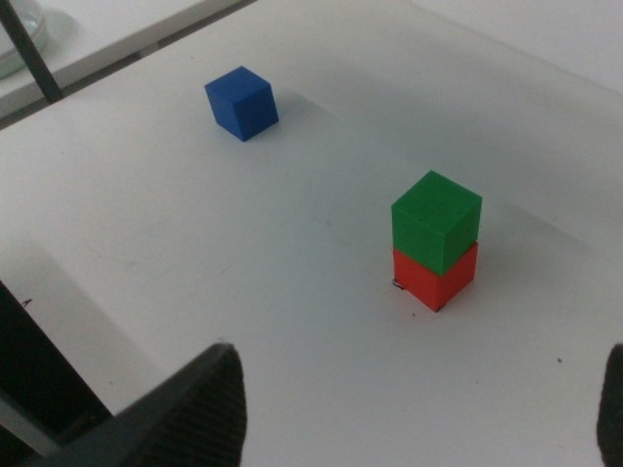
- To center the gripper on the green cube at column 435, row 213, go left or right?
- To center on the green cube at column 435, row 213, the arm must translate right.
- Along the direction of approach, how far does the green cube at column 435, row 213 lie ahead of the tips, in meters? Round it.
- To be level with the green cube at column 435, row 213, the gripper must still advance 0.31 m.
